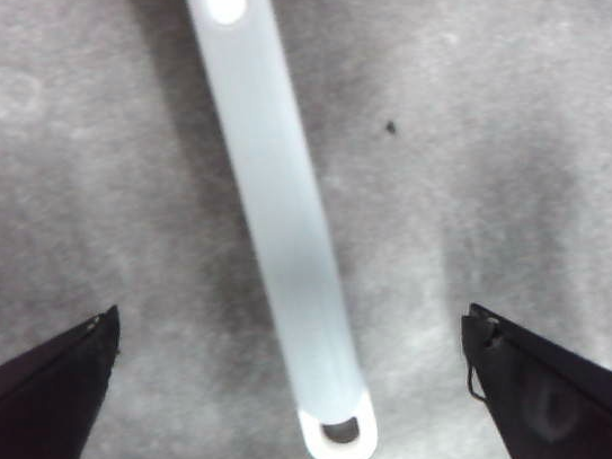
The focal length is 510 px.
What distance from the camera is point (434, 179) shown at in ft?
0.455

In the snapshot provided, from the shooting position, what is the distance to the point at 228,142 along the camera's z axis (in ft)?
0.437

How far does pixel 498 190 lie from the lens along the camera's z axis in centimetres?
14.0

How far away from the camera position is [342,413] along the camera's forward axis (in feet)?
0.446

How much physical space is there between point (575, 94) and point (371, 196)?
62mm

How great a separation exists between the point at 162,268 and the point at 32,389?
4.8cm

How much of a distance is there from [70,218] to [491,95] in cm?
11.7

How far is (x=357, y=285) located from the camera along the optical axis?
0.138m

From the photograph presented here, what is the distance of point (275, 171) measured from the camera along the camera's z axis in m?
0.135

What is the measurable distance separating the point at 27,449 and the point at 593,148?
0.493ft

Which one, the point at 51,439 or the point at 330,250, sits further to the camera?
the point at 330,250

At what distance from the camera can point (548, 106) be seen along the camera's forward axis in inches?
5.51

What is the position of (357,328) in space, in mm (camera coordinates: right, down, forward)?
(14, 27, 139)

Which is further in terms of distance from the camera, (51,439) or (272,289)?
(272,289)

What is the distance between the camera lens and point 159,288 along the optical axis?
135 millimetres

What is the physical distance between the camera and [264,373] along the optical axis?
13.7 centimetres

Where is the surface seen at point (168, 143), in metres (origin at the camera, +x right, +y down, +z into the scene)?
(-0.036, -0.023, 0.134)

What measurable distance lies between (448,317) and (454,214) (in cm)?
2.8

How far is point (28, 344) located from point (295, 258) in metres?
0.073

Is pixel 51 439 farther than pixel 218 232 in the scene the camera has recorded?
No

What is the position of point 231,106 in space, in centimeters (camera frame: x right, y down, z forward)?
(-1.9, -3.2, 13.3)
